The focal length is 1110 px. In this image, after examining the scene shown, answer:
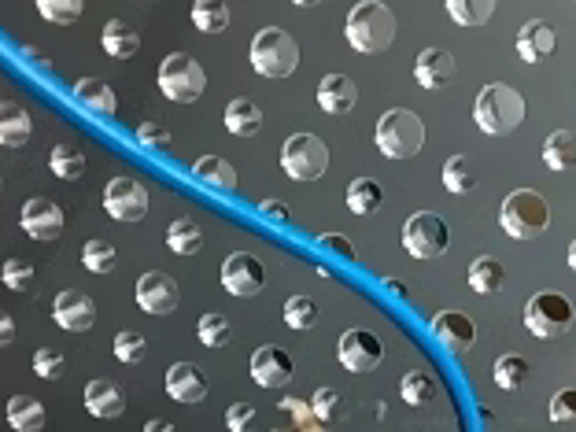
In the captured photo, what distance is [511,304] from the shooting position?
21.0 centimetres

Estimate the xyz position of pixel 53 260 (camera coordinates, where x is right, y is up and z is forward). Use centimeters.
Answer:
(-4.8, -1.0, 24.7)

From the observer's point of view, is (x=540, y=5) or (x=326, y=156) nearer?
(x=540, y=5)

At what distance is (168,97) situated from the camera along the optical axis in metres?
0.229

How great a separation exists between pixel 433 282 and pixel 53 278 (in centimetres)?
8.3

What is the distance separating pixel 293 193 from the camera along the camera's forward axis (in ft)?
0.732

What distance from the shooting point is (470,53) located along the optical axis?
205mm

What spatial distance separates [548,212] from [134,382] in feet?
0.320

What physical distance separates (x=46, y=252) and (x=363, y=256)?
0.229ft

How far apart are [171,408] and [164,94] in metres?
0.066

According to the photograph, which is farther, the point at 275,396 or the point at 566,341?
the point at 275,396

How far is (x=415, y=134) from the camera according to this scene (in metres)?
0.213

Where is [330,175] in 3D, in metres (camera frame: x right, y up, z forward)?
(0.008, 0.008, 0.220)

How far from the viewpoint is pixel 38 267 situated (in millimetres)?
249

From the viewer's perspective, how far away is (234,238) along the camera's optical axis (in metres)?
0.230

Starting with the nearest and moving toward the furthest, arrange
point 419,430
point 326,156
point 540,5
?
1. point 419,430
2. point 540,5
3. point 326,156

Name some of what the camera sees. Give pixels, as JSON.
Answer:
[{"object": "blue cable", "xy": [160, 171]}]

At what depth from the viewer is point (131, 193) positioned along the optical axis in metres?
0.237
